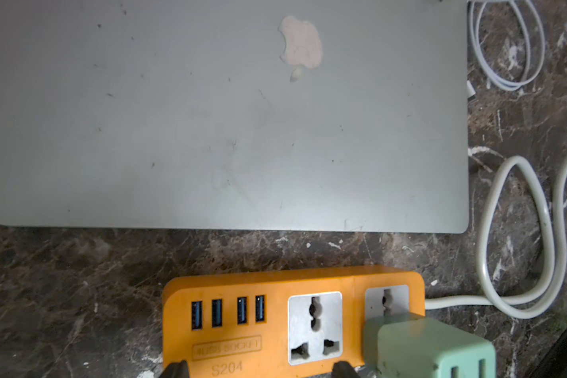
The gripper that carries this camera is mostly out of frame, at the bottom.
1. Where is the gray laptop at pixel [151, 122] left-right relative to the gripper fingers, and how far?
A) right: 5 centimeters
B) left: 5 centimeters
B)
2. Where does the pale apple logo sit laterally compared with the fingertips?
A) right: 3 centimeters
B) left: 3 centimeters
A)
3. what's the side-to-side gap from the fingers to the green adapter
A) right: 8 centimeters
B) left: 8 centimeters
A)
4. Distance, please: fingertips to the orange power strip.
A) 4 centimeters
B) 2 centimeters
A)
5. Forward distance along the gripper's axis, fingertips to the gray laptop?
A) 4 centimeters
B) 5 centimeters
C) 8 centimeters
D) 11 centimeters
C)
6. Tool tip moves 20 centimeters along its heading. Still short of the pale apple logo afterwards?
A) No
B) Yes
A)
